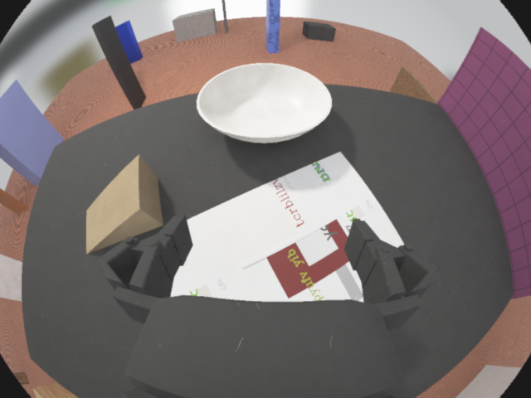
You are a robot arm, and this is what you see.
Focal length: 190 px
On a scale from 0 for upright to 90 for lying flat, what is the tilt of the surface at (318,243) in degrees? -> 90
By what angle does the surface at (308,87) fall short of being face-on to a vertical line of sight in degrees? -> 57
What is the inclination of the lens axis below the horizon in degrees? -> 65
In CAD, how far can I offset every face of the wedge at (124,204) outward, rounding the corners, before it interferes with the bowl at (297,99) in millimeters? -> 83
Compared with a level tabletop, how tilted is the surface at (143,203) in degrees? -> 89
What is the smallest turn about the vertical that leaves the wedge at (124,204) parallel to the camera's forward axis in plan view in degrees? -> 69
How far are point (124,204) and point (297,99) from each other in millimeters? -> 269
